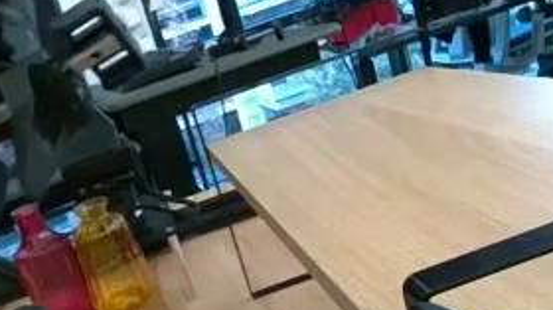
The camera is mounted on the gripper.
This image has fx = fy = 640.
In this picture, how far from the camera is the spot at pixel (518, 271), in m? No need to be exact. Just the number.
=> 0.21
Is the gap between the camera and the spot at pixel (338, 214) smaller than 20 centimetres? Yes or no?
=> No
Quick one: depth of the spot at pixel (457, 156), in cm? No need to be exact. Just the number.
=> 33
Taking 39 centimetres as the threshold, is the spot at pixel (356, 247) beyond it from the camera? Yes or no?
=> No
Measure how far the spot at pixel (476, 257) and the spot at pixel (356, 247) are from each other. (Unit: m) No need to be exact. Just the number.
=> 0.11
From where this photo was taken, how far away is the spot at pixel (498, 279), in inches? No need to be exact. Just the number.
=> 8
